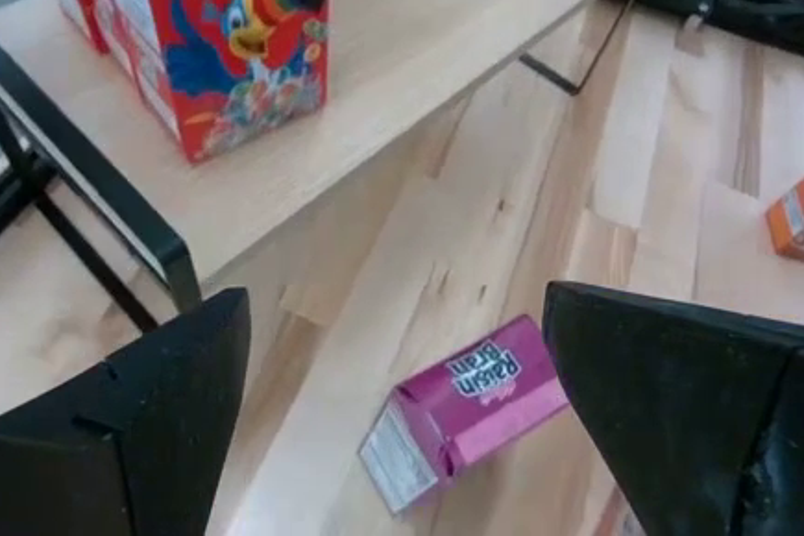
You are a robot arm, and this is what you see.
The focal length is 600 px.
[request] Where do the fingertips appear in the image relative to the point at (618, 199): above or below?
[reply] The fingertips appear below the point at (618, 199) in the image.
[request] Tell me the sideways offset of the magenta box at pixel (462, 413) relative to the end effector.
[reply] Roughly 39 millimeters right.
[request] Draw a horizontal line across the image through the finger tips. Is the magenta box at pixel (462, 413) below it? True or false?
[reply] True.
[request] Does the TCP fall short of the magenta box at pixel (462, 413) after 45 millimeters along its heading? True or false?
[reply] True
